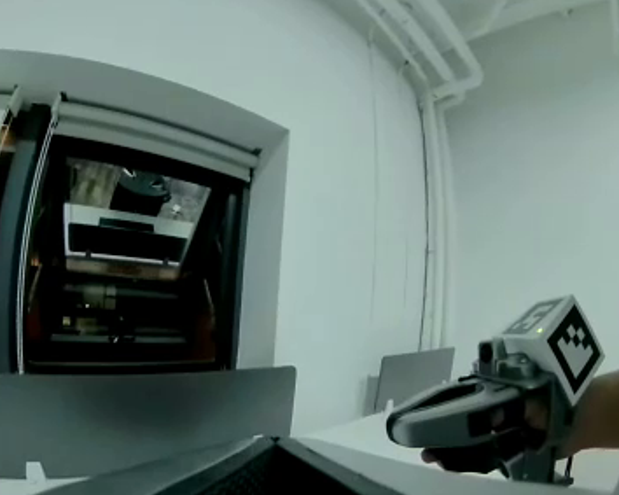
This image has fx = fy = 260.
(1) distance camera the point at 418,153
Report lengths in centimetres. Tell me briefly.
Solution: 169.0 cm or so.
(2) Farther one, the point at 469,292 or the point at 172,432? Tell me briefly.
Solution: My answer is the point at 469,292.
(3) Which is at a greater distance from the camera, the point at 153,399 or the point at 292,102? Tell me briefly.
Solution: Probably the point at 292,102.
(4) what is distance of the point at 284,111 to the camera
Report lengths in centimetres. Tell me briefly.
Solution: It's roughly 92.6 cm from the lens.
